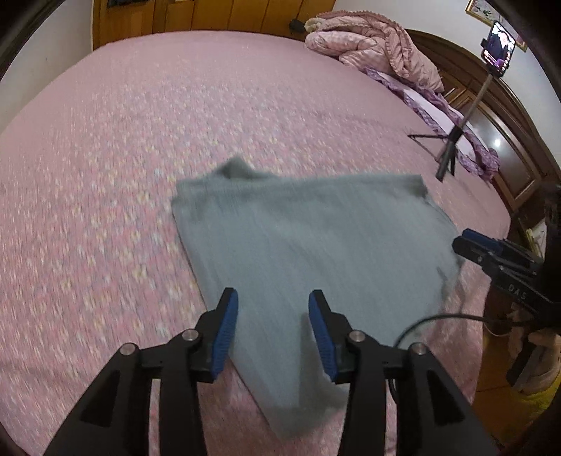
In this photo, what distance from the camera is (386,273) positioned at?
17.8cm

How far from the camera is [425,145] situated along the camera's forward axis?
455 mm

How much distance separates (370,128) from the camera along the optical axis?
14.68 inches

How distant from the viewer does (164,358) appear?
66 mm

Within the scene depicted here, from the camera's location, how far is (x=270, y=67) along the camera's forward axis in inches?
17.83

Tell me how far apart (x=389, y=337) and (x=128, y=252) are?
0.224 meters

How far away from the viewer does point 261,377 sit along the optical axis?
118mm

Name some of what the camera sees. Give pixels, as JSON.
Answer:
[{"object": "small tripod", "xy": [452, 140]}, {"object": "crumpled pink quilt", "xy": [379, 42]}, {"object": "pink bedspread", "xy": [140, 140]}]

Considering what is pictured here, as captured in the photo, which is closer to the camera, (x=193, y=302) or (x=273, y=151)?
(x=193, y=302)

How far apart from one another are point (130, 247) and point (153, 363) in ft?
0.369

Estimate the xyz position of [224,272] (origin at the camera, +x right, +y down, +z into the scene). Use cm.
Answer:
(-3.4, 2.5, 14.7)

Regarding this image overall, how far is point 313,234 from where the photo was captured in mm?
179

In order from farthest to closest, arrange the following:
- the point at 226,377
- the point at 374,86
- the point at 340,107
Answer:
the point at 374,86
the point at 340,107
the point at 226,377

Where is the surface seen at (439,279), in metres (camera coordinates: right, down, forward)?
(0.192, 0.049, 0.190)

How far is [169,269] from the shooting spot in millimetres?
145

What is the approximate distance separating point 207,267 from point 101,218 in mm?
115

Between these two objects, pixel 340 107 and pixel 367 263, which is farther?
pixel 340 107

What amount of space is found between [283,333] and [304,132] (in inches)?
10.64
